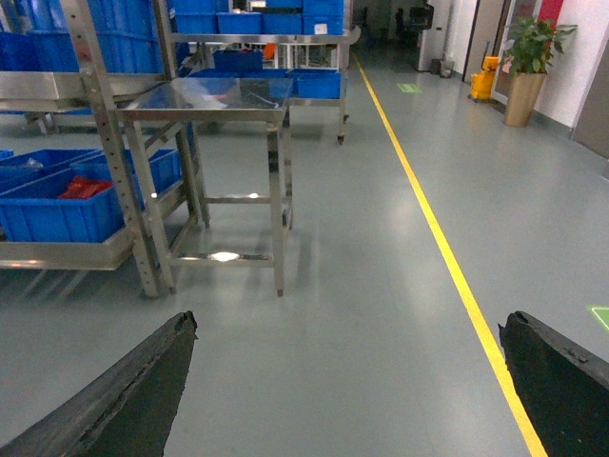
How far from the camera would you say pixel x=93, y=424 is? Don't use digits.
six centimetres
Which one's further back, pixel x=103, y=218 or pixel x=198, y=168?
pixel x=198, y=168
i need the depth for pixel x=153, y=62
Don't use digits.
one hundred seventy centimetres
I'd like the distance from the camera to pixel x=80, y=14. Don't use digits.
one hundred four centimetres
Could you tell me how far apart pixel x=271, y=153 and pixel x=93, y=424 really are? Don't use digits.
one hundred twenty-five centimetres
